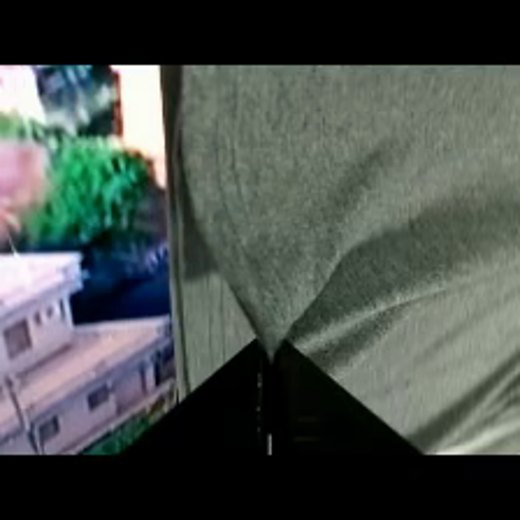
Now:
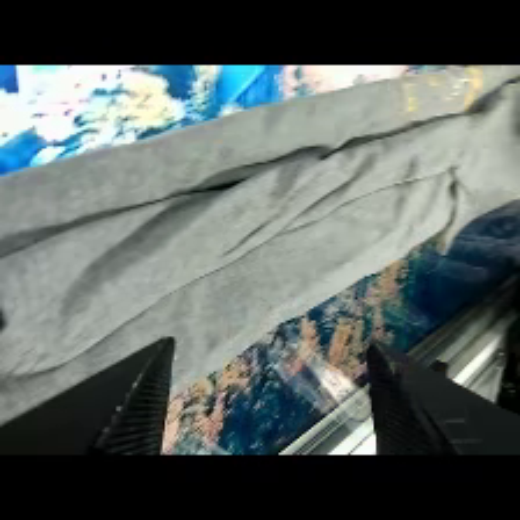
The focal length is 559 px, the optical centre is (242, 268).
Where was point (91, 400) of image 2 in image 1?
on the gripper
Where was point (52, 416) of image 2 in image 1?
on the gripper
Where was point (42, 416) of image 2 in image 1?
on the gripper
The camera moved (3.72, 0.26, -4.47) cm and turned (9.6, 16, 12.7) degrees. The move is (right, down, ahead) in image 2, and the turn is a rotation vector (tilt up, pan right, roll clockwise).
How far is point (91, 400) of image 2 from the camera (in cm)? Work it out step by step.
Match in image 1: it moves with the camera, so can't triangulate
Depth by eye: about 8.4 cm
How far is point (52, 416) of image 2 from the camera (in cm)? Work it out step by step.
Match in image 1: it moves with the camera, so can't triangulate
Depth by eye: about 7.9 cm
